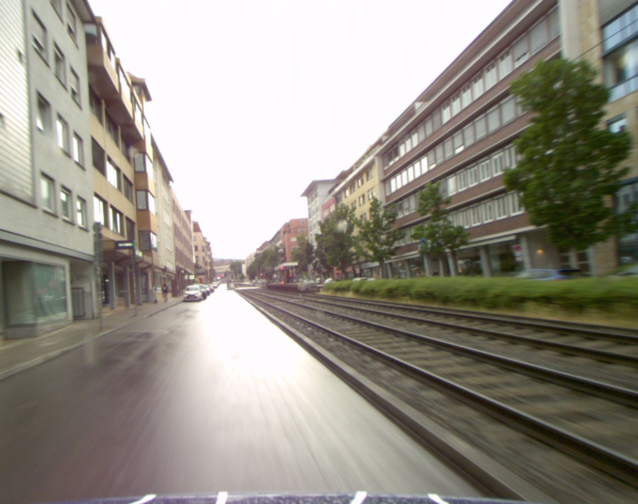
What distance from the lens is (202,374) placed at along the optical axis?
7.24 meters

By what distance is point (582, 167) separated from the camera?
26.8 m

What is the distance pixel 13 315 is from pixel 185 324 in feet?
20.9

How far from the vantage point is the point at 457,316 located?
1424 cm

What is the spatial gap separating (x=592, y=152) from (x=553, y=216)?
3.01 m

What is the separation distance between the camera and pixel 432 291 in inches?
727

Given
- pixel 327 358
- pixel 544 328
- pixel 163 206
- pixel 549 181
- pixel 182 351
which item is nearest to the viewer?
pixel 327 358

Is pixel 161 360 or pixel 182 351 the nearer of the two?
pixel 161 360

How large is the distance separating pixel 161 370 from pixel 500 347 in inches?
270

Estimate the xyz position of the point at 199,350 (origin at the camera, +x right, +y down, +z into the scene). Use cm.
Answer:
(-304, 247, 972)

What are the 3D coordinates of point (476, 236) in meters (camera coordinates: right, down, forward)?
(11.43, -1.02, 35.73)

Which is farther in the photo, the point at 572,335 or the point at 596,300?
the point at 596,300

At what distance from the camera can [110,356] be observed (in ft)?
29.4

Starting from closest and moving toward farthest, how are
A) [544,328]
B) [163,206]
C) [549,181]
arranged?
[544,328]
[549,181]
[163,206]

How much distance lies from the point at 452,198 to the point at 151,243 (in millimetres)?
22792

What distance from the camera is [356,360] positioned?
8190 mm

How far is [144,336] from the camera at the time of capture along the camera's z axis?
41.2 ft

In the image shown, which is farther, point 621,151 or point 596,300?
point 621,151

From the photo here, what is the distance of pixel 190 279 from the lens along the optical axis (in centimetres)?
6739

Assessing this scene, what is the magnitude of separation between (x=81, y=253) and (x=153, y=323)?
4235 mm

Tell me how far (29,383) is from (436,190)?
1244 inches

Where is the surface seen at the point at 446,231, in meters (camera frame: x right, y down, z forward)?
(8.84, -1.40, 34.08)

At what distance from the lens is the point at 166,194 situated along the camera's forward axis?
45274mm
